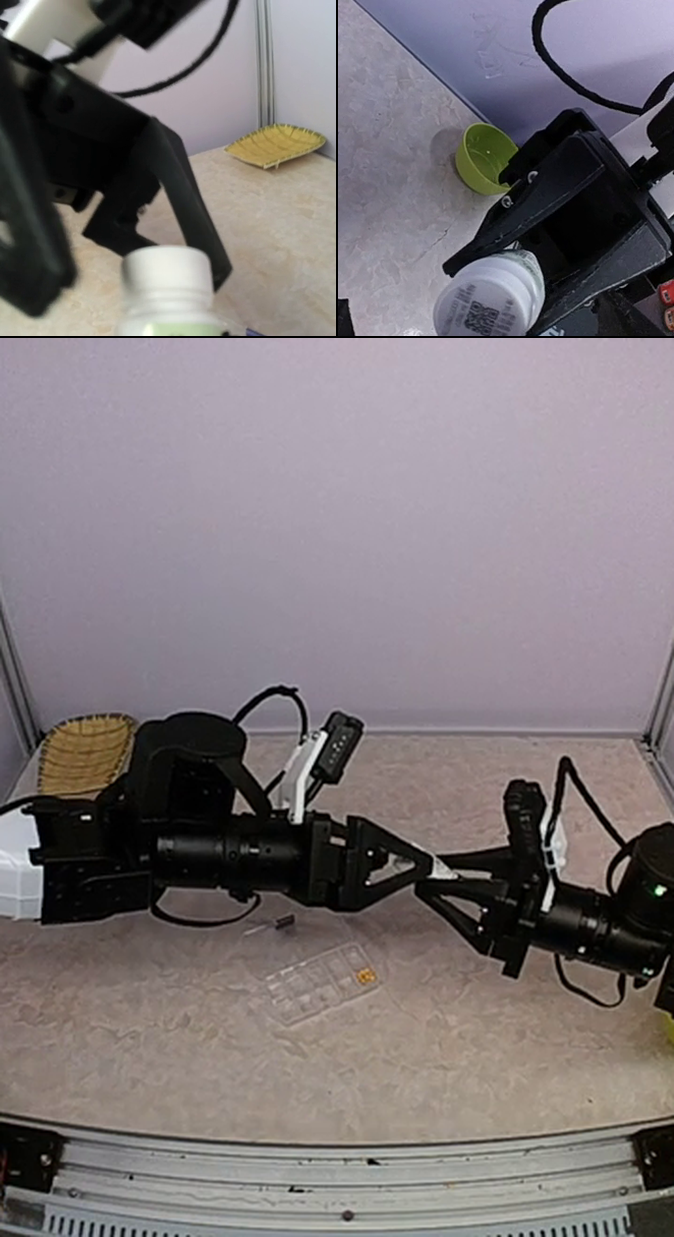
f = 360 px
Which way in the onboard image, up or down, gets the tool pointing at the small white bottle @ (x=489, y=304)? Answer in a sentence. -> The gripper should go up.
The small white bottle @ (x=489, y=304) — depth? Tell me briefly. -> About 8.4 cm.
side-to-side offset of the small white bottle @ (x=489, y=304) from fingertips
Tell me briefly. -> Just about 0.3 cm to the right.
